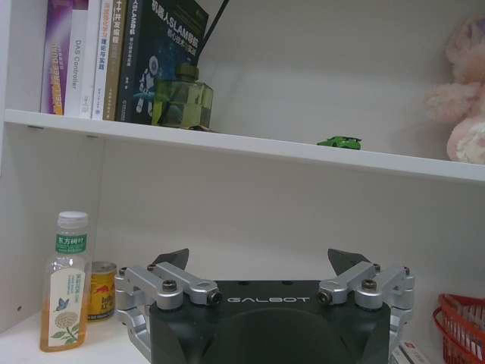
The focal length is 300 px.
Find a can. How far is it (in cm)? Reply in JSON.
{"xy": [101, 290], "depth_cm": 52.4}
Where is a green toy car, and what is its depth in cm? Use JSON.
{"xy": [340, 141], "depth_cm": 42.0}
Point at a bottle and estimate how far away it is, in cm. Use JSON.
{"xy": [64, 284], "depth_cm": 43.1}
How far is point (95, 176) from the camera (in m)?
0.641
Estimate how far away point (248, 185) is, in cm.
61.4
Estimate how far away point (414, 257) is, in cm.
57.7
